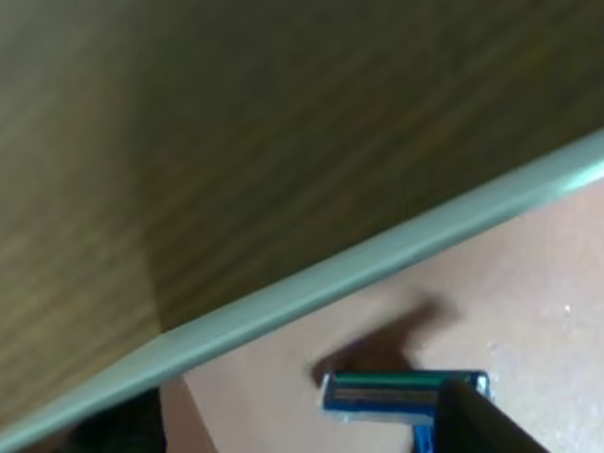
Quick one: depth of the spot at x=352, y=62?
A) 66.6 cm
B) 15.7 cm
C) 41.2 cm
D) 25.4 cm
B
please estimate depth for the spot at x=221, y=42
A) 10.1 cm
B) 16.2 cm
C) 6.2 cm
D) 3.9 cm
B
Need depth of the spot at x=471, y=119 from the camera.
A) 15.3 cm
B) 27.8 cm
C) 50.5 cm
A
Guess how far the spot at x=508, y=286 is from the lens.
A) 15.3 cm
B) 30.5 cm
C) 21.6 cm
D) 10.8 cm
A
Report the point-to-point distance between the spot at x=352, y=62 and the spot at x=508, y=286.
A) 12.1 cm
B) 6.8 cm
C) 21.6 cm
B
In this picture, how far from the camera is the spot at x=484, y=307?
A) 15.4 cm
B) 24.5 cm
A
